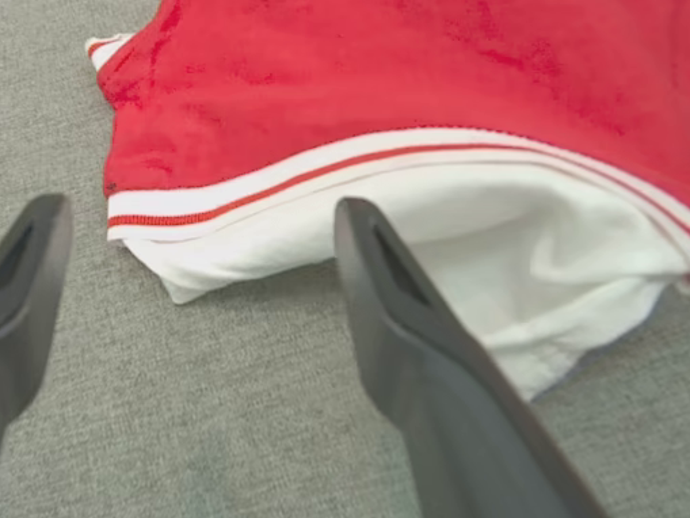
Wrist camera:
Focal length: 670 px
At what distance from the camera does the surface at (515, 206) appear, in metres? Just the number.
0.151
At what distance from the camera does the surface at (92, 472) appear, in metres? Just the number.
0.165
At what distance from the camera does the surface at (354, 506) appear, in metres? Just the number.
0.169
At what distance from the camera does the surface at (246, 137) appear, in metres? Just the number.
0.195
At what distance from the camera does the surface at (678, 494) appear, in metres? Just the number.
0.177
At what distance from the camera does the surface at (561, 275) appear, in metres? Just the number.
0.151
